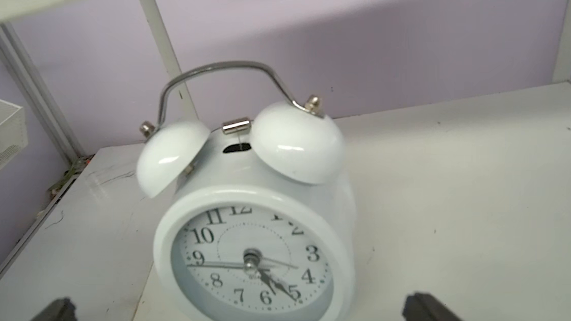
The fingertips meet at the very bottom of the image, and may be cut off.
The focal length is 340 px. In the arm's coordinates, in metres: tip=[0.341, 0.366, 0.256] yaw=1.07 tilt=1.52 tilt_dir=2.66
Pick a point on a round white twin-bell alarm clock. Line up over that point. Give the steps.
Round white twin-bell alarm clock: pixel (251, 244)
Going straight down, the gripper lands at: (240, 315)
Error right in the picture ≈ -0.002 m
Error up in the picture ≈ 0.041 m
Picture right, in the arm's axes = (cos(yaw), sin(yaw)) = (cos(1.07), sin(1.07)) = (0.480, 0.877)
Picture up, in the arm's axes = (-sin(yaw), cos(yaw)) = (-0.877, 0.480)
Move = error right · picture right + error up · picture up = -0.002 · (0.480, 0.877) + 0.041 · (-0.877, 0.480) = (-0.037, 0.018) m
New position = tip + move = (0.341, 0.366) + (-0.037, 0.018) = (0.304, 0.384) m
Length of the move = √((-0.037)² + 0.018²) = 0.041 m
Lined up before the move (within 0.02 m)? 0.041 ≥ 0.02, so no
